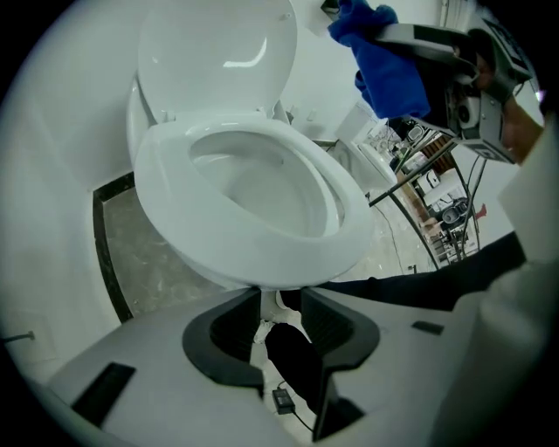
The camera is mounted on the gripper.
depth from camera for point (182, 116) Around 7.5 in.
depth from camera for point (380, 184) Around 33.9 in.
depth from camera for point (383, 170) Around 30.4 in.
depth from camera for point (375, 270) Around 36.8 in.
